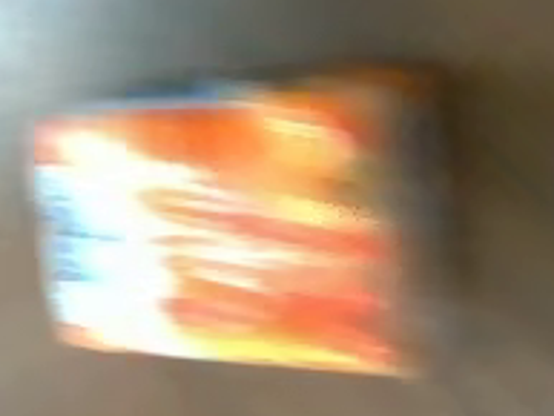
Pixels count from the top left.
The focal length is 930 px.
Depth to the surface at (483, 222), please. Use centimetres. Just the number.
17.7
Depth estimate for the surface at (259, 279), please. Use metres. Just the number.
0.169
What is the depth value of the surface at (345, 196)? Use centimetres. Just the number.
15.8
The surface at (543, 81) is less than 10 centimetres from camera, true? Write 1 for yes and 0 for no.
0
